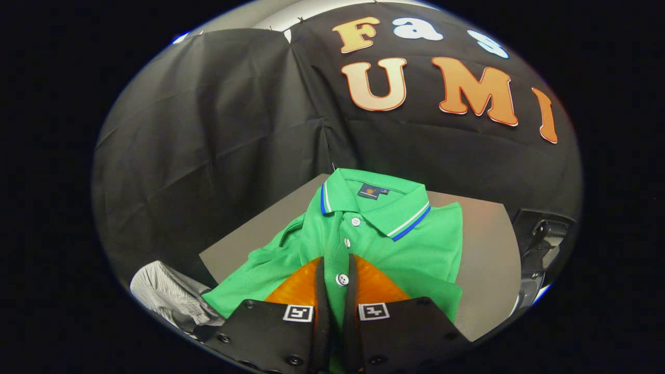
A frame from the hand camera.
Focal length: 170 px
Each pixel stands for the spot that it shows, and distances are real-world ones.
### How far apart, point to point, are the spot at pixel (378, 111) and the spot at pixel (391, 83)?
Approx. 0.185 m

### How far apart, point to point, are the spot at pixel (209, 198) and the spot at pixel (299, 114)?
Approx. 0.600 m

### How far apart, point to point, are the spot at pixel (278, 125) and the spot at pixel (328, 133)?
Approx. 0.319 m

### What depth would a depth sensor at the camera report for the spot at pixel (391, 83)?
Approx. 0.566 m

